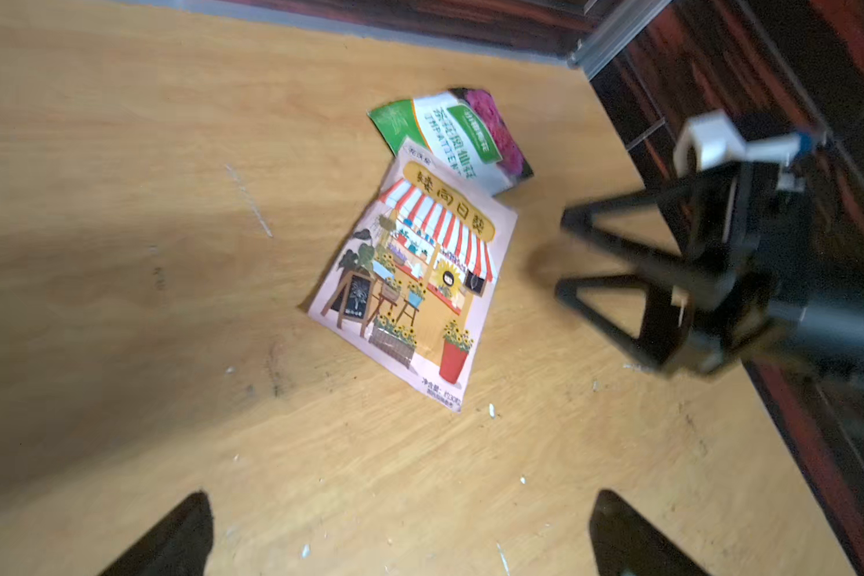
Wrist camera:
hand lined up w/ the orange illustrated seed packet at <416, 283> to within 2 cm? No
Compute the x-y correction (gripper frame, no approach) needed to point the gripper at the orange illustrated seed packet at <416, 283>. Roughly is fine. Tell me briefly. Move 2 cm right and 3 cm down.
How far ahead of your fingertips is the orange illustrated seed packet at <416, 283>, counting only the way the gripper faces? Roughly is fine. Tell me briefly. Around 18 cm to go.
